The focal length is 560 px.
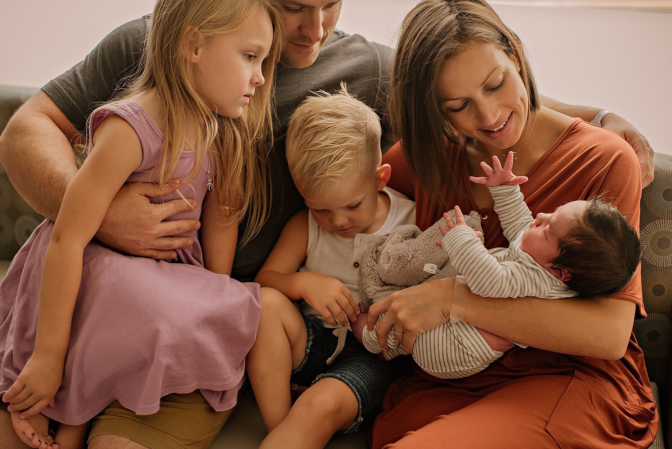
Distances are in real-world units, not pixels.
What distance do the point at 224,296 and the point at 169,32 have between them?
0.60 metres

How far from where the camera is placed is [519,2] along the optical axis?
2046 millimetres

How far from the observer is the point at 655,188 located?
4.97ft

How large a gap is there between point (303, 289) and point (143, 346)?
1.42ft

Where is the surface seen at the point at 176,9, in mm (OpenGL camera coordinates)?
(-352, 472, -1219)

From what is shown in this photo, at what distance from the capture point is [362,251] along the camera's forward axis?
1.52 m

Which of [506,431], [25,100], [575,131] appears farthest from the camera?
[25,100]

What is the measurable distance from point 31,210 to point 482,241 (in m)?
1.61

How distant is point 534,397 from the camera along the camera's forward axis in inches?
46.6

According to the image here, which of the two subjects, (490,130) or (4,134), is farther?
(4,134)

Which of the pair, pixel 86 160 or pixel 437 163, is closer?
pixel 86 160

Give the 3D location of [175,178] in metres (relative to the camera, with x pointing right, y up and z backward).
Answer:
(-0.38, 0.11, -1.29)

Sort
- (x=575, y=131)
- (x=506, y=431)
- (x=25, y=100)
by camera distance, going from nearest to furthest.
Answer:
(x=506, y=431), (x=575, y=131), (x=25, y=100)

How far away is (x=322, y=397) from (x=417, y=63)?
79cm

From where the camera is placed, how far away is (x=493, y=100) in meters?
1.23

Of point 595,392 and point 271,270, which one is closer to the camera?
point 595,392

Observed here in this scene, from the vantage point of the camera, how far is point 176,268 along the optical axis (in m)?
1.31

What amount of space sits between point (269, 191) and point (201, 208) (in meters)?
0.21

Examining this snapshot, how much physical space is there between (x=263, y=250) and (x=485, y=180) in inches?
26.7

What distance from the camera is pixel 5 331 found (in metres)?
1.31

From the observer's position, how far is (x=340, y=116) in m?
1.44

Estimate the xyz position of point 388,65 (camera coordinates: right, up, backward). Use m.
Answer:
(0.17, 0.50, -1.76)

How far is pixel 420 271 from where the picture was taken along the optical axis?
1355 millimetres
